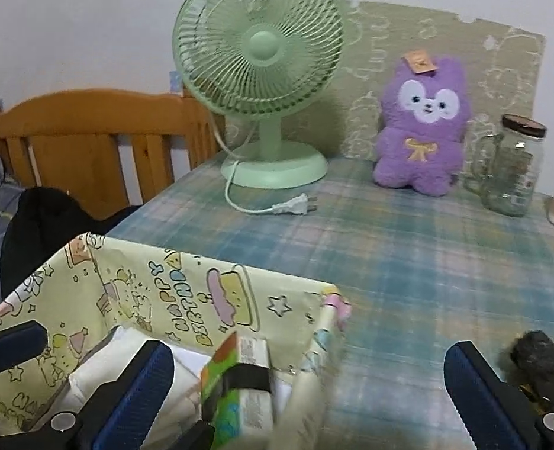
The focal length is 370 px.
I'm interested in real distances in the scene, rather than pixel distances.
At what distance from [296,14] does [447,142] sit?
274 mm

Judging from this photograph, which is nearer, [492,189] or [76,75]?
[492,189]

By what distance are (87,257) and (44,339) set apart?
10.2 centimetres

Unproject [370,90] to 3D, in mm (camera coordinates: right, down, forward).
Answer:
(154, -229, 573)

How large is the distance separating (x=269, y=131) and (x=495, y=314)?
0.407 meters

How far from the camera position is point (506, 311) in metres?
0.296

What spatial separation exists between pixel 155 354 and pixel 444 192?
0.502 m

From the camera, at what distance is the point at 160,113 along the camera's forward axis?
0.698m

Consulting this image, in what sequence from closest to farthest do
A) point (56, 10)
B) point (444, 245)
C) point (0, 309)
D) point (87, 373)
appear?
point (0, 309) < point (87, 373) < point (444, 245) < point (56, 10)

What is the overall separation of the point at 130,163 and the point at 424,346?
0.766 metres

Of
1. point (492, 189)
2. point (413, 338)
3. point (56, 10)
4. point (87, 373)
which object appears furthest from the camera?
point (56, 10)

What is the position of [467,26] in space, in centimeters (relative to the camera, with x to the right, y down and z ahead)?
(29.2, -32.1, 45.8)

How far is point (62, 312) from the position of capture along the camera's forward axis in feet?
0.742

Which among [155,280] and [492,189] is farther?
[492,189]

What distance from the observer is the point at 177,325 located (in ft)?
0.807

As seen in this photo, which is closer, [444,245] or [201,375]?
[201,375]

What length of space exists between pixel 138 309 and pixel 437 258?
0.308 meters

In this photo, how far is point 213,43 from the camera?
15.62 inches

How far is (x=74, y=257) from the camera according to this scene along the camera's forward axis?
0.236 metres

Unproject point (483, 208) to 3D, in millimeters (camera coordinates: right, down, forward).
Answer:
(306, -29, 481)

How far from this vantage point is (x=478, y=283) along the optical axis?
0.336m

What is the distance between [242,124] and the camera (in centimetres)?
68.2

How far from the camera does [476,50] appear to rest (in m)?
0.471
